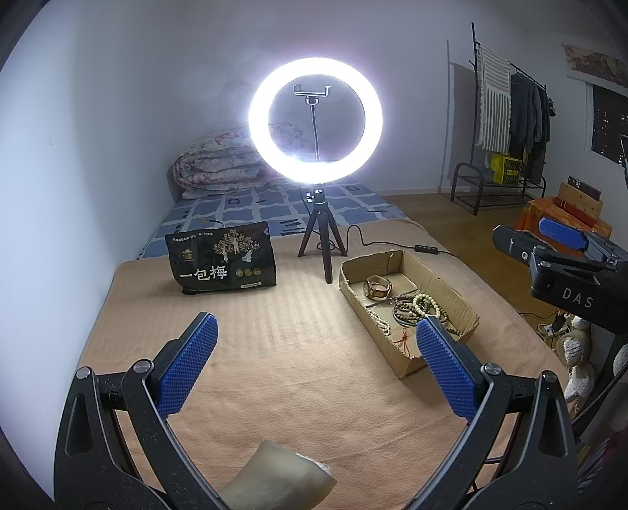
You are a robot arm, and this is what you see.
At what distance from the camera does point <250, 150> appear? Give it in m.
1.091 m.
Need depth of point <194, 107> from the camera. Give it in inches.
48.6 in.
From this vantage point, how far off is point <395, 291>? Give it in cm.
48.4 cm.
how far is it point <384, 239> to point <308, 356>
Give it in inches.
17.4 in.
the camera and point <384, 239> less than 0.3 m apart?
No.
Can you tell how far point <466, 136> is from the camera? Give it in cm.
183.8 cm.
